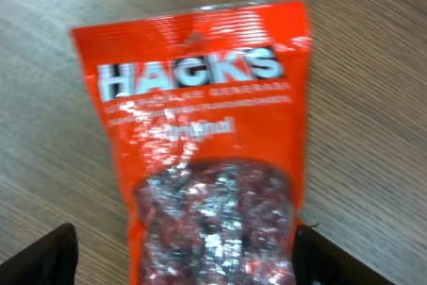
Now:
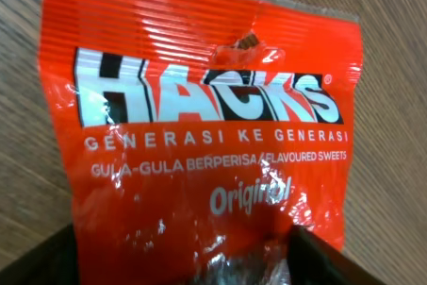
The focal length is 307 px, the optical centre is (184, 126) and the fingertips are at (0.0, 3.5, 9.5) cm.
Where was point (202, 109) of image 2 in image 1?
[163, 84]
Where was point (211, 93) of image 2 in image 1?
[170, 74]
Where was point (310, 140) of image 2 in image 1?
[244, 91]
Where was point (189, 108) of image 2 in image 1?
[155, 84]
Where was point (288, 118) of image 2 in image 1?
[224, 80]
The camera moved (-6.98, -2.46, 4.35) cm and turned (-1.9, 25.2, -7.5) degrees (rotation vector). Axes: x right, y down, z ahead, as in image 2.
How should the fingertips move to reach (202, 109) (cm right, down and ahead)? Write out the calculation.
In image 1: (163, 84)
Lens distortion: small
Corrected for the turn = (163, 84) rotated by (1.9, -25.2, 7.5) degrees = (21, 54)
Parallax in x = 21 − 202 = -181 px
Pixels from centre = 21 − 184 = -163 px
Depth = (focal length × move right − pixels from centre × move ahead) ÷ parallax = (307 × (-6.98) − (-163) × 4.35) ÷ (-181) = (-2142.86 − (-709.05)) ÷ (-181) = -1433.81 ÷ (-181) = 7.9 cm
Right of the camera = (x − centre x) × depth ÷ focal length = (202 − 184) × 7.9 ÷ 307 = 0.5 cm
Down from the camera = (y − centre y) × depth ÷ focal length = (109 − 126) × 7.9 ÷ 307 = -0.4 cm
Offset = (right, down, depth) − fingertips = (0.5, -0.4, 7.9) − (0.0, 3.5, 9.5) = (0.5, -3.9, -1.6) cm
Is that point where the fingertips would close? no
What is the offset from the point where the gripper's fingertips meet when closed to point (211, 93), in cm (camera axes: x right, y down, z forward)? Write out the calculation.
In image 1: (170, 74)
Lens distortion: small
Corrected for the turn = (170, 74) rotated by (1.9, -25.2, 7.5) degrees = (31, 45)
Parallax in x = 31 − 211 = -180 px
Pixels from centre = 31 − 184 = -153 px
Depth = (focal length × move right − pixels from centre × move ahead) ÷ parallax = (307 × (-6.98) − (-153) × 4.35) ÷ (-180) = (-2142.86 − (-665.55)) ÷ (-180) = -1477.31 ÷ (-180) = 8.2 cm
Right of the camera = (x − centre x) × depth ÷ focal length = (211 − 184) × 8.2 ÷ 307 = 0.7 cm
Down from the camera = (y − centre y) × depth ÷ focal length = (93 − 126) × 8.2 ÷ 307 = -0.9 cm
Offset = (right, down, depth) − fingertips = (0.7, -0.9, 8.2) − (0.0, 3.5, 9.5) = (0.7, -4.4, -1.3) cm
Is that point where the fingertips would close? no
